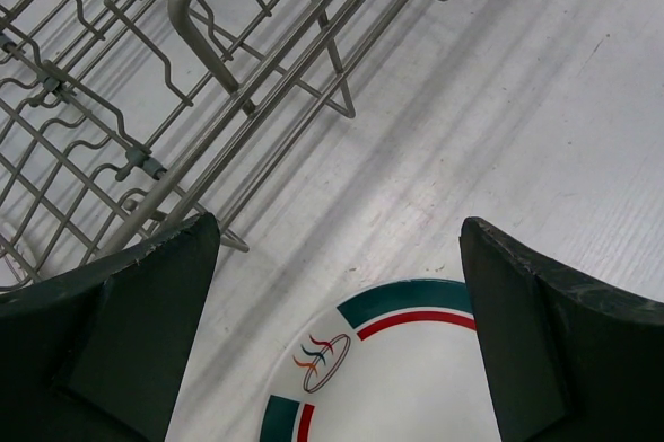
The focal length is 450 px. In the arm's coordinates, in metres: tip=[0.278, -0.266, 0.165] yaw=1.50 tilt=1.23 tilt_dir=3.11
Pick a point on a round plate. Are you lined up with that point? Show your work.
Round plate: pixel (385, 368)
Spot straight below the gripper: (377, 278)
Gap right in the picture ~ 0.005 m
Gap up in the picture ~ -0.055 m
Picture right, in the arm's axes = (cos(yaw), sin(yaw)) = (cos(1.50), sin(1.50)) = (0.071, 0.997)
Picture up, in the arm's axes = (-sin(yaw), cos(yaw)) = (-0.997, 0.071)
Move = gap right * picture right + gap up * picture up = 0.005 * (0.071, 0.997) + (-0.055) * (-0.997, 0.071) = (0.055, 0.001) m
Target = tip + move = (0.278, -0.266) + (0.055, 0.001) = (0.333, -0.265) m
Length of the move = sqrt(0.055**2 + 0.001**2) = 0.055 m
Lined up (within 0.02 m)? 0.055 >= 0.02, so no
